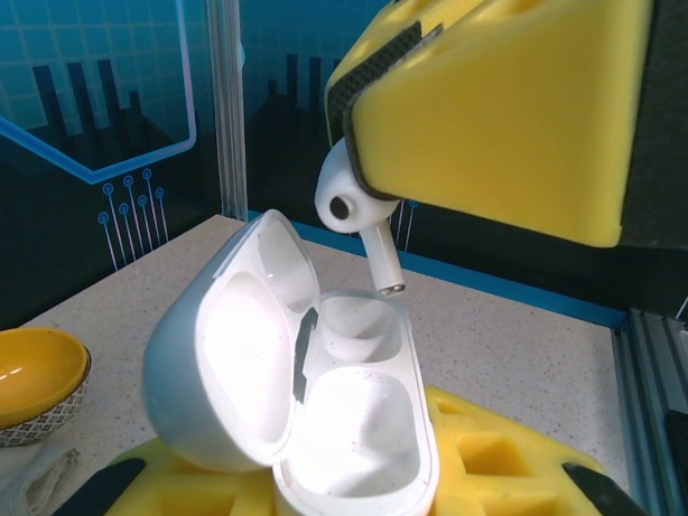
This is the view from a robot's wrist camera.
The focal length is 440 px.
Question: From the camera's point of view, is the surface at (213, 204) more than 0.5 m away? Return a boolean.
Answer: True

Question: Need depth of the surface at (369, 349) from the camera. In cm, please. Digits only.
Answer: 8.1

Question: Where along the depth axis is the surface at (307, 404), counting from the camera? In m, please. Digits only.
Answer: 0.064

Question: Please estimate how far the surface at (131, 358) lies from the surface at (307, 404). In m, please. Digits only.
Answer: 0.523

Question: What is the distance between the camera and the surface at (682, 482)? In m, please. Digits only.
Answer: 0.409

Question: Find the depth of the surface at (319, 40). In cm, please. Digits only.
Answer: 68.3

